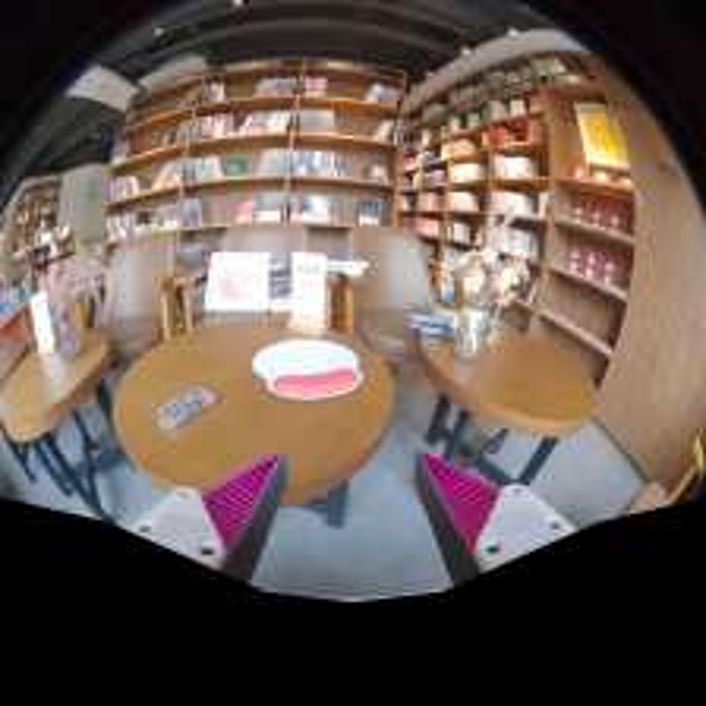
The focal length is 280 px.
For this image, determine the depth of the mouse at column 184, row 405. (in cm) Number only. 39.6
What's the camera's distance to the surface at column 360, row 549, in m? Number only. 0.683
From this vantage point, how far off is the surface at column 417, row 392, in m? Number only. 1.530
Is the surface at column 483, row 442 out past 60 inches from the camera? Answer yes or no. no
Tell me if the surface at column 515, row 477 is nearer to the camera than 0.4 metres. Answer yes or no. no
